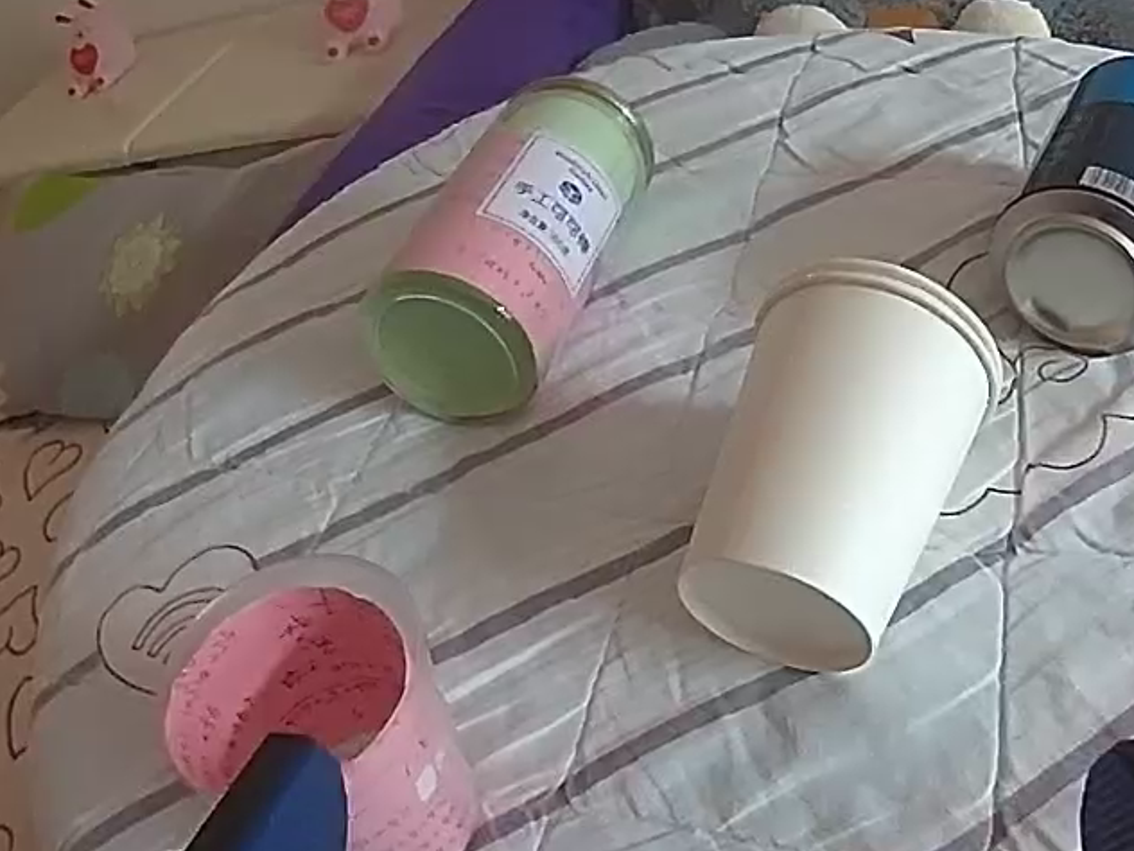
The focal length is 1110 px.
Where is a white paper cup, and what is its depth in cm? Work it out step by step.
Pixel: (872, 388)
Edge pixels: (734, 646), (921, 275)
Apparent span = sqrt((921 - 734)^2 + (646 - 275)^2) = 415 px
Real span ≈ 10.9 cm
Depth = focal length * real span / apparent span = 1110 * 10.9 / 415 = 29.2 cm
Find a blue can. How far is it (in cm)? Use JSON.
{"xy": [1091, 250], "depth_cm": 32.7}
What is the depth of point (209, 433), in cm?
39.7
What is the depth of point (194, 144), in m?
1.235
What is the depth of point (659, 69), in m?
0.550
